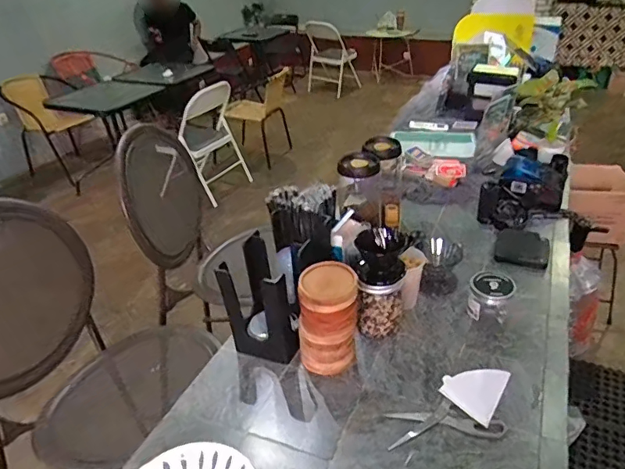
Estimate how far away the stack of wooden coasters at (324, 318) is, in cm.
85.0
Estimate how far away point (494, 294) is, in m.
0.944
